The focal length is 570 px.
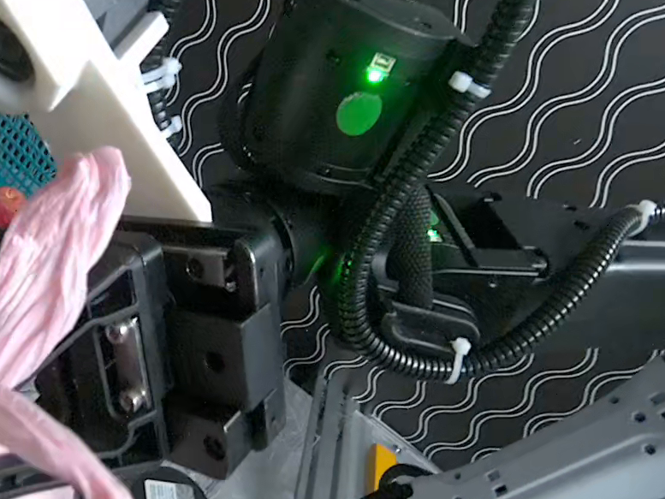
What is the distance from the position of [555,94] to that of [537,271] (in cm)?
38.8

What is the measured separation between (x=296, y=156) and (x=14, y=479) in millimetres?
140

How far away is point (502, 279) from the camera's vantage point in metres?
0.269

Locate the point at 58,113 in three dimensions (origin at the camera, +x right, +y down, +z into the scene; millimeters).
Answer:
(-73, -35, 143)

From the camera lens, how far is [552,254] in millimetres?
285

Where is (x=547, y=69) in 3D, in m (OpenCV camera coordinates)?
(0.179, -0.149, 0.611)

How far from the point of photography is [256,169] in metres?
0.225

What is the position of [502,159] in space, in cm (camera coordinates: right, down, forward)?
(15.4, -8.1, 64.9)

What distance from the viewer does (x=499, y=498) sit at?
0.426 metres

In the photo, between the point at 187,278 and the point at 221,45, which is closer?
the point at 187,278

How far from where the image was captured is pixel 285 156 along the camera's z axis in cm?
21.7

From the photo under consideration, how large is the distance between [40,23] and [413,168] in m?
0.145

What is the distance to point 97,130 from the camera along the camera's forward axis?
0.488 ft

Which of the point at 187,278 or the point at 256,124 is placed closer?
the point at 187,278

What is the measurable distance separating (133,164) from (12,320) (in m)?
0.055

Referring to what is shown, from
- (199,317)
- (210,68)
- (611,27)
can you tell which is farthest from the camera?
(210,68)

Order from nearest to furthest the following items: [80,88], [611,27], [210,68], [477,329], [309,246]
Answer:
[80,88] → [309,246] → [477,329] → [611,27] → [210,68]

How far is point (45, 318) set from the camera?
0.420ft

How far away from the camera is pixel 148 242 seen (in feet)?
0.523

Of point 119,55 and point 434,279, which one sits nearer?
point 119,55

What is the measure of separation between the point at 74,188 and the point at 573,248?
226 mm

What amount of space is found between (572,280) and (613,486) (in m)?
0.189

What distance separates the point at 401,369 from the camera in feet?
0.851
